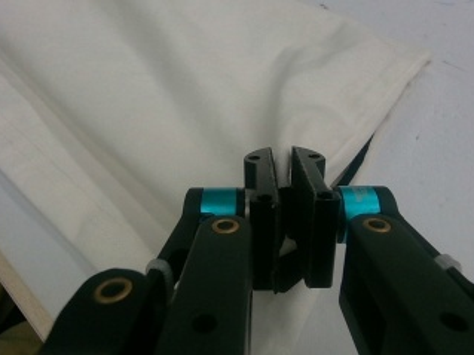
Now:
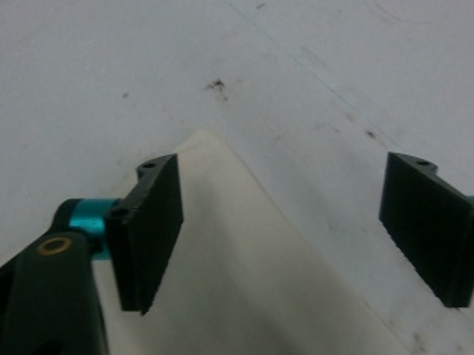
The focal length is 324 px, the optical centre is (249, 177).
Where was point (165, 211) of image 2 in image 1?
on the gripper
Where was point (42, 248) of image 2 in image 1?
on the gripper
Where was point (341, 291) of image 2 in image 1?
out of view
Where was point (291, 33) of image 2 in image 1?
out of view
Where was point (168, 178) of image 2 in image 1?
on the gripper
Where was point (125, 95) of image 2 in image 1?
out of view
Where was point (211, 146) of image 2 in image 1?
out of view
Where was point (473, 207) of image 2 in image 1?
on the gripper
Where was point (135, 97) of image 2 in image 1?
out of view
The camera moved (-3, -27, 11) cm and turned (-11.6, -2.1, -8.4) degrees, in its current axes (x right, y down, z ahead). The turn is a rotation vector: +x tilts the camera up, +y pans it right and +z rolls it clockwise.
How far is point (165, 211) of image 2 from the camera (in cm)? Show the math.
Match in image 1: it moves with the camera, so can't triangulate
Depth by eye ≈ 8.6 cm
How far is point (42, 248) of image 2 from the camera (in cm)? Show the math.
Match in image 1: it moves with the camera, so can't triangulate
Depth by eye ≈ 6.3 cm
